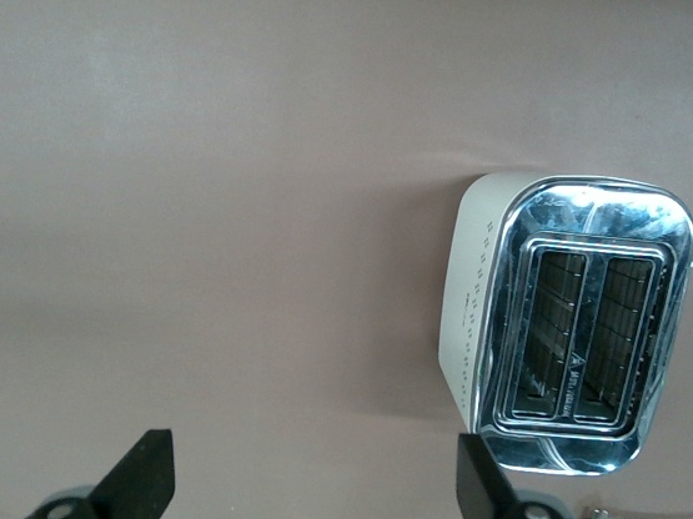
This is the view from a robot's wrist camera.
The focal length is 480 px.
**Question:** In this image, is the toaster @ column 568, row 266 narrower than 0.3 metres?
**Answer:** Yep.

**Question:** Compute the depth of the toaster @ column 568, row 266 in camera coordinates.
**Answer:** Around 0.38 metres.

